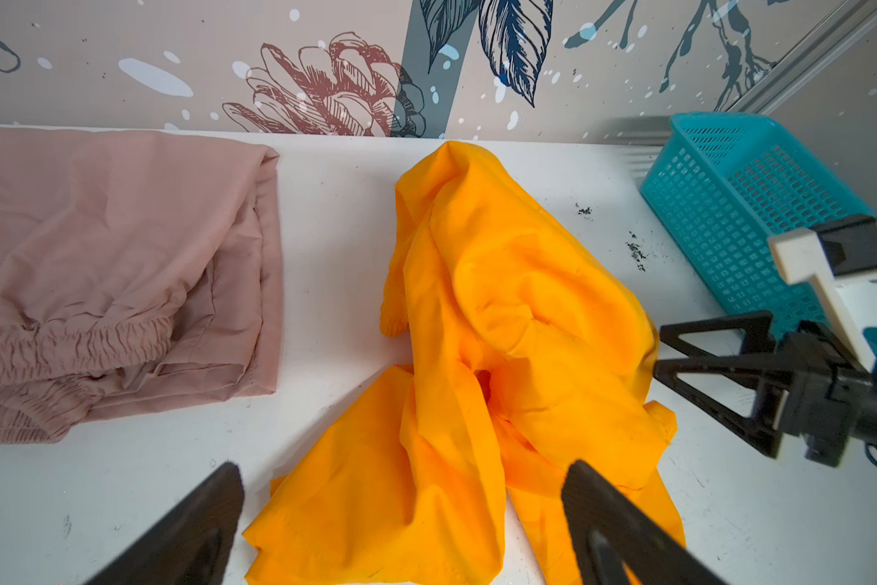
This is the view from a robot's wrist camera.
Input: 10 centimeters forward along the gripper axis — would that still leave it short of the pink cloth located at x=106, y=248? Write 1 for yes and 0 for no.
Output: 1
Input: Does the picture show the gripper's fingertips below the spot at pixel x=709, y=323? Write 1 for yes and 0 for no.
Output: 1
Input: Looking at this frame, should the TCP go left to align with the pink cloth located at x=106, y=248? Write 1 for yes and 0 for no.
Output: 1
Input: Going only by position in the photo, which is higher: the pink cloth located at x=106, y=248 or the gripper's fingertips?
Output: the pink cloth located at x=106, y=248
